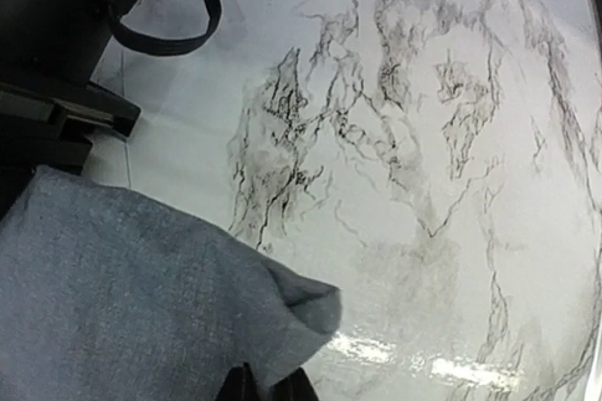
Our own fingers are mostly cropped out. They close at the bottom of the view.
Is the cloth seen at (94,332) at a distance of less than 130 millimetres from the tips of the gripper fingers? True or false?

True

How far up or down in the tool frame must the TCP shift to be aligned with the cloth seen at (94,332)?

20 millimetres down

